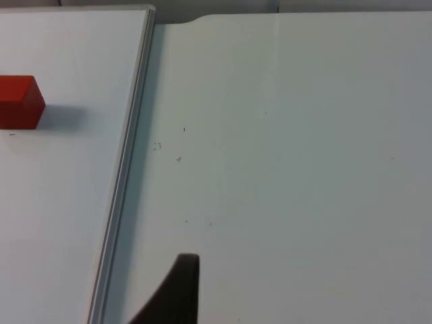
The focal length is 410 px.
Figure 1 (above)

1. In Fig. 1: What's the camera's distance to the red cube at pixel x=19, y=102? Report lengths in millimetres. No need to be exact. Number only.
502
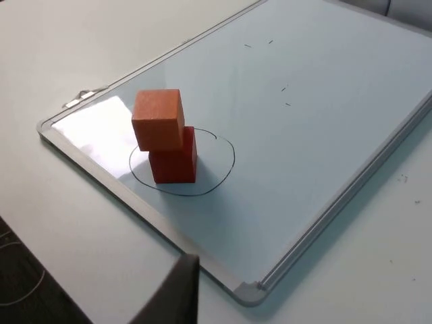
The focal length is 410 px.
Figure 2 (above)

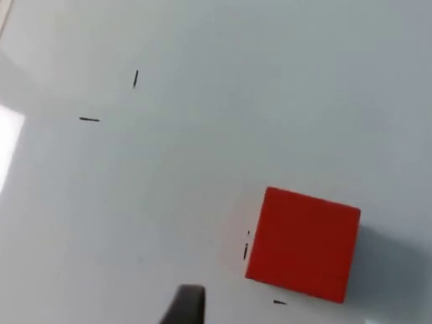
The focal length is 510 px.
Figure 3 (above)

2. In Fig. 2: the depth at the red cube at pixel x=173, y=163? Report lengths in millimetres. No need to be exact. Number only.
480
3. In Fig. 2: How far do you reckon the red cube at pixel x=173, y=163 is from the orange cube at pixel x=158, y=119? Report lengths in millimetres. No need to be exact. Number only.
65
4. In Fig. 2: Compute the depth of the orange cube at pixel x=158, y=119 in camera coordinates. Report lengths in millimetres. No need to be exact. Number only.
433
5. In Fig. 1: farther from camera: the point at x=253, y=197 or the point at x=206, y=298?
point at x=253, y=197
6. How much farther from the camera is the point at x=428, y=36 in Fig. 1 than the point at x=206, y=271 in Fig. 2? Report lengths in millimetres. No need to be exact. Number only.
238
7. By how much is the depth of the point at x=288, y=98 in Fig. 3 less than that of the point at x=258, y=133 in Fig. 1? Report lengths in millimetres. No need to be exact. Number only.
206
